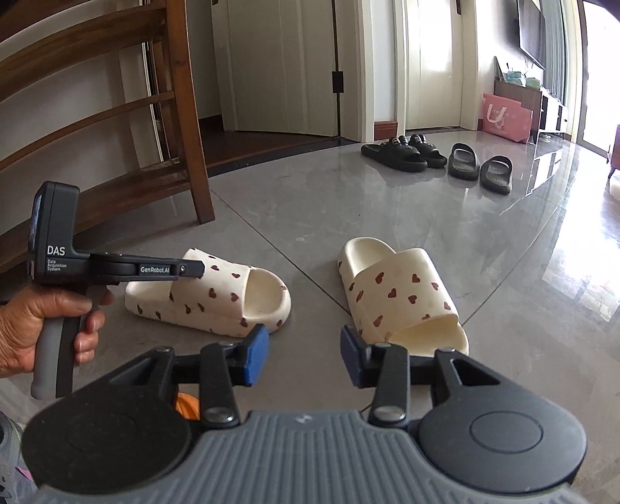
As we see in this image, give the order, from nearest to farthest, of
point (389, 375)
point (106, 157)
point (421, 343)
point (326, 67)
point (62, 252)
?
1. point (389, 375)
2. point (62, 252)
3. point (421, 343)
4. point (106, 157)
5. point (326, 67)

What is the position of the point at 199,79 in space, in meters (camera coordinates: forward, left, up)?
(1.397, 0.651, 1.092)

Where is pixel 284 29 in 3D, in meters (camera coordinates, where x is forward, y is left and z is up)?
(0.982, 0.104, 1.037)

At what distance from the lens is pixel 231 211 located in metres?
0.620

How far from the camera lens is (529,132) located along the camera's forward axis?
1296 mm

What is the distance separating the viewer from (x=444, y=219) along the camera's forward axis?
0.552 meters

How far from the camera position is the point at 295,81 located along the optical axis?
111.7cm

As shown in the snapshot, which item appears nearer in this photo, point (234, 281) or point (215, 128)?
point (234, 281)

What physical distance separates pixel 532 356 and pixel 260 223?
1.712ft

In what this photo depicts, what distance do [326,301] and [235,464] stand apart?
1.132ft

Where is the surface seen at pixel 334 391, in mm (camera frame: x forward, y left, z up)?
(272, -28, -134)

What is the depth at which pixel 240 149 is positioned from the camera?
109.5 centimetres

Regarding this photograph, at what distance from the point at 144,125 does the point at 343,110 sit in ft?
2.651

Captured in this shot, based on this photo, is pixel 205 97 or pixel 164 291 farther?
pixel 205 97

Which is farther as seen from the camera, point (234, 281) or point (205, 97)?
point (205, 97)

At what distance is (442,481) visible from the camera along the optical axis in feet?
0.108

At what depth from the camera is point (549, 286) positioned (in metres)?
0.364

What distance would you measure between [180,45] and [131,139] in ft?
1.229

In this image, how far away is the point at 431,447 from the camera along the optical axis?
1.67 inches

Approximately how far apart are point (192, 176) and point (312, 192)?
288 mm

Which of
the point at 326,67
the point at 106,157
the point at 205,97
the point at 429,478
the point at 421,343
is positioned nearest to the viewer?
the point at 429,478

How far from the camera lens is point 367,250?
42.5 cm

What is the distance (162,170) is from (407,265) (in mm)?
600
